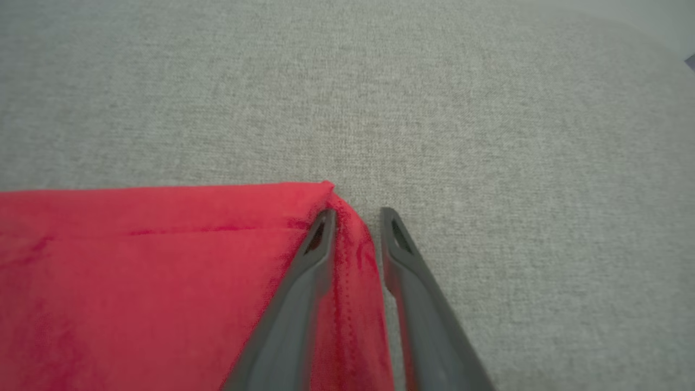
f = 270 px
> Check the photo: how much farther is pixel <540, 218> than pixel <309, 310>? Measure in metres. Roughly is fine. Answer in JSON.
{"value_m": 0.05}
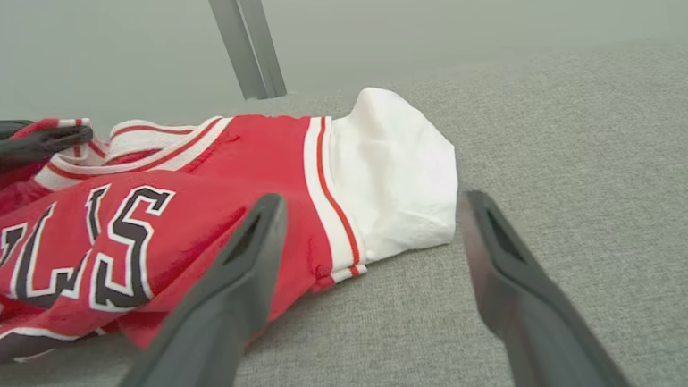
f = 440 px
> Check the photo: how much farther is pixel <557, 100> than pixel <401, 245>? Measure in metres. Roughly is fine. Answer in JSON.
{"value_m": 0.10}
